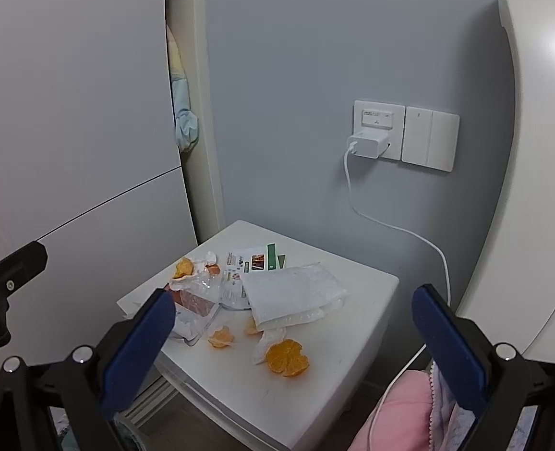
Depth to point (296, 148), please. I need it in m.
0.540 metres

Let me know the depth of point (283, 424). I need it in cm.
28.8 centimetres

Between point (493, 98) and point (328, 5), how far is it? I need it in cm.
29.2 centimetres

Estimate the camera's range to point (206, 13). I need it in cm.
49.4 centimetres

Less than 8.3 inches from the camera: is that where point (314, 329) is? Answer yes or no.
no

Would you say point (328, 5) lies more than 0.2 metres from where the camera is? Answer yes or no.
yes

